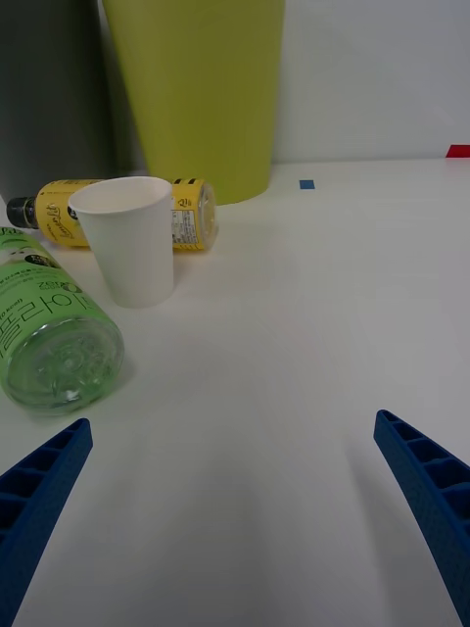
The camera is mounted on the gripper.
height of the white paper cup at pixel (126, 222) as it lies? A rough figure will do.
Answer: It stands 83mm high.
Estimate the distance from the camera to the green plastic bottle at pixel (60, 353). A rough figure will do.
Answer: 194mm.
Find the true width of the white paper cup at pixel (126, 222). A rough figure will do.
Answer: Looks like 58mm.
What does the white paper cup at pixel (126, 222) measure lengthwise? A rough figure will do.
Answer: 97mm.
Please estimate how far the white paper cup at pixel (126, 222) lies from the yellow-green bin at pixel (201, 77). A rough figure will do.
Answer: About 224mm.
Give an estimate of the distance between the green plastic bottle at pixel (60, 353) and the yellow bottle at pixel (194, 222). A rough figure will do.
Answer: That's roughly 179mm.
